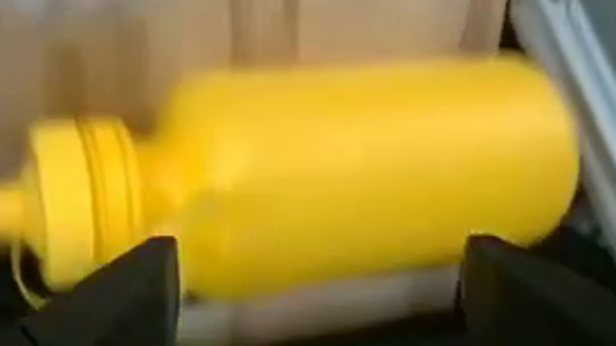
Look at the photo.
The estimated depth of the spot at pixel (169, 120) from the camera is 22.0 centimetres.
The spot at pixel (61, 147) has a depth from the camera of 19.7 centimetres.
Seen from the camera, the spot at pixel (91, 25) lies at a depth of 22.9 centimetres.
